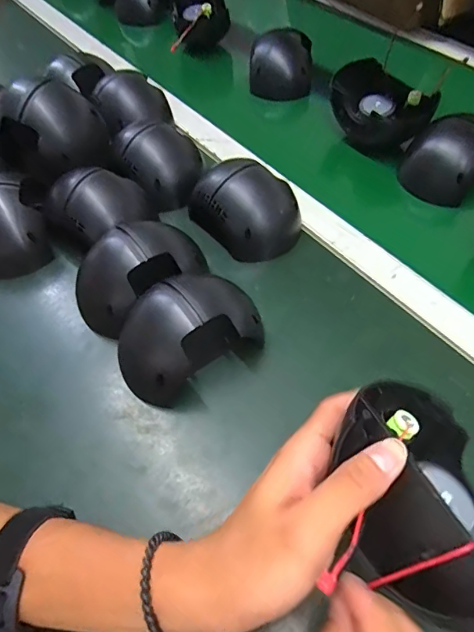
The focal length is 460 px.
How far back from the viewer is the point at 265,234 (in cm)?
48.2

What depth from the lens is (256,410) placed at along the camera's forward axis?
1.264 ft

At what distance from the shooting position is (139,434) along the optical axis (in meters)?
0.370

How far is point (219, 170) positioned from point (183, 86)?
434 mm

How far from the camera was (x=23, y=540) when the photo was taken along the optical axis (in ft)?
0.864

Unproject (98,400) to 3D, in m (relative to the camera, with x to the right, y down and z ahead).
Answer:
(-0.119, 0.073, 0.394)

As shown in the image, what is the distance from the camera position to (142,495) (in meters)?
0.342

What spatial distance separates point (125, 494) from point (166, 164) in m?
0.360

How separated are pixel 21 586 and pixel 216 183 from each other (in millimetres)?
370

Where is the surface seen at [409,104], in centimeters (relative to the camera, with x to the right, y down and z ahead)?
(20.5, -25.1, 54.2)

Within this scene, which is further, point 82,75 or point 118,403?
point 82,75

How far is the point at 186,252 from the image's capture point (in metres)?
0.453

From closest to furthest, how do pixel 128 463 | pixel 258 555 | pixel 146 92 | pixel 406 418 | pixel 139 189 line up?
pixel 258 555 < pixel 406 418 < pixel 128 463 < pixel 139 189 < pixel 146 92

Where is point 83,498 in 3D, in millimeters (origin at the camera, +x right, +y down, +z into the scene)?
(-115, 137, 345)

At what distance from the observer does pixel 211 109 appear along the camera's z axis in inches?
32.16

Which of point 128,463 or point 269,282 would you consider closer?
point 128,463

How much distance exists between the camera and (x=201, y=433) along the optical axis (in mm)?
370

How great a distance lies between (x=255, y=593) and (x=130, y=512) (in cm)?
15.3

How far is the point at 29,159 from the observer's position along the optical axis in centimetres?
49.4

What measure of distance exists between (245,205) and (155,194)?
11.6cm

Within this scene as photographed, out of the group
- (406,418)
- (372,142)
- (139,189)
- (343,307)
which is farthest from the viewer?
(372,142)

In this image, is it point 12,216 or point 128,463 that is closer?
point 128,463

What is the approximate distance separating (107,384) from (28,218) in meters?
0.209
